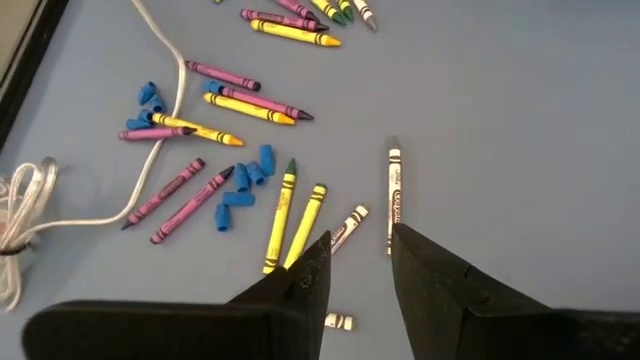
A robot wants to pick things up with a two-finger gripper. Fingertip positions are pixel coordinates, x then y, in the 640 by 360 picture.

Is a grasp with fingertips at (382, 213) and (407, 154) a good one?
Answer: No

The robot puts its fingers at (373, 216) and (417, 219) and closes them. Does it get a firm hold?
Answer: No

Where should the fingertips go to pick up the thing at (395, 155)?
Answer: [[374, 182], [417, 183]]

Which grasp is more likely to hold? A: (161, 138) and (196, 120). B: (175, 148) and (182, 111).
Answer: B

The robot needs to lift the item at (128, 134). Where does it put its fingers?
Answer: [[174, 151], [185, 110]]

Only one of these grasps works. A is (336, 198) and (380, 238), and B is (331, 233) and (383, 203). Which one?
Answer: A

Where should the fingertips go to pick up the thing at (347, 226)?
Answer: [[335, 213], [367, 239]]

